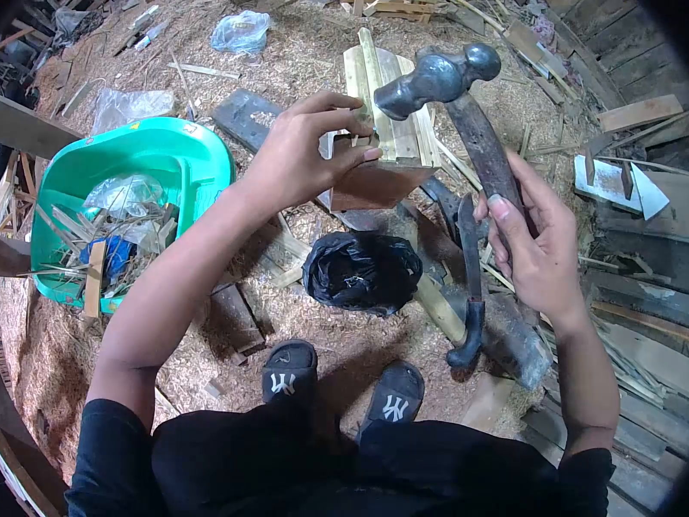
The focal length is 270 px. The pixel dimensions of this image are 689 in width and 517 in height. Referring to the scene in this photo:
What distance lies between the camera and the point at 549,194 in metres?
0.149

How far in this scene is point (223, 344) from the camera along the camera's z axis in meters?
0.542

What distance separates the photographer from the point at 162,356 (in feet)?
0.721

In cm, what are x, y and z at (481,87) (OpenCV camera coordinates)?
(47.2, -58.1, 66.9)

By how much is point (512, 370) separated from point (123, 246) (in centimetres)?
93.3

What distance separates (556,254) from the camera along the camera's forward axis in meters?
0.152

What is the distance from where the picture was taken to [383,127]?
269mm

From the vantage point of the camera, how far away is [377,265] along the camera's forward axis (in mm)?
492

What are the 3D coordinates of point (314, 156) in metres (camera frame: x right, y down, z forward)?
(-0.026, -0.090, 0.222)

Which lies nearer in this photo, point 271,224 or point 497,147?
point 497,147

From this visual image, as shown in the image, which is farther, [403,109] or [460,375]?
[460,375]

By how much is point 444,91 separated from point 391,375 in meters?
0.531

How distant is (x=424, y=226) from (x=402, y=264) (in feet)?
0.316

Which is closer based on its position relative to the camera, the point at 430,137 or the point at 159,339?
the point at 159,339

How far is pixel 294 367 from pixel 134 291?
1.300 feet

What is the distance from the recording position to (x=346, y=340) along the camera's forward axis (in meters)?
0.557

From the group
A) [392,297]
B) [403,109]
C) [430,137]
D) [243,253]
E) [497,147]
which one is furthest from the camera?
[243,253]

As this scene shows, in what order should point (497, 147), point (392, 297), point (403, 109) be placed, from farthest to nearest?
point (392, 297)
point (403, 109)
point (497, 147)

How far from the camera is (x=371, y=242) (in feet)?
1.610

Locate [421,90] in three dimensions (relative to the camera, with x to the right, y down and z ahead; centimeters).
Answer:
(5.8, -12.4, 16.1)

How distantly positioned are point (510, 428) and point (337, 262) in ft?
2.227

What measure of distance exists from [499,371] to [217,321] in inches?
27.35

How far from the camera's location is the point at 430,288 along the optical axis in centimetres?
49.2
